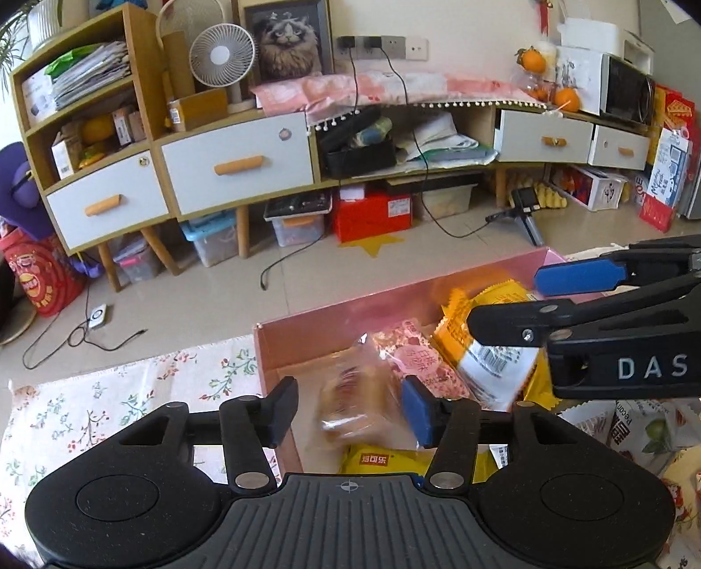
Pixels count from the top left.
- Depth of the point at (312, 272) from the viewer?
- Its depth is about 86.9 centimetres.
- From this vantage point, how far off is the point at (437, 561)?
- It's 3.7 centimetres away.
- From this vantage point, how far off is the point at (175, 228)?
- Roughly 89.7 centimetres from the viewpoint.
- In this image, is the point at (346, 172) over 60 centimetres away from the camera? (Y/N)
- Y
